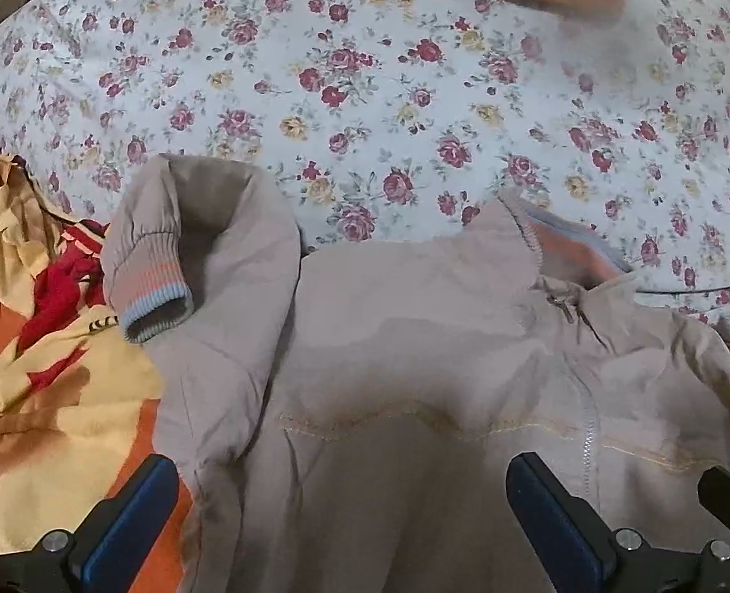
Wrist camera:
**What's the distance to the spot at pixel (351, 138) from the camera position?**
Around 31.9 cm.

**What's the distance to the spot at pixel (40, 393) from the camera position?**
Around 17.9 cm.

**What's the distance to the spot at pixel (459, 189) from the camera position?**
Around 31.8 cm.

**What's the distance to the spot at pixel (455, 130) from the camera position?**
Around 31.6 cm.

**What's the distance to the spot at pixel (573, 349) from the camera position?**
Around 27.3 cm.

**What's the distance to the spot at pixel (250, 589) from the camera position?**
Around 10.9 cm.

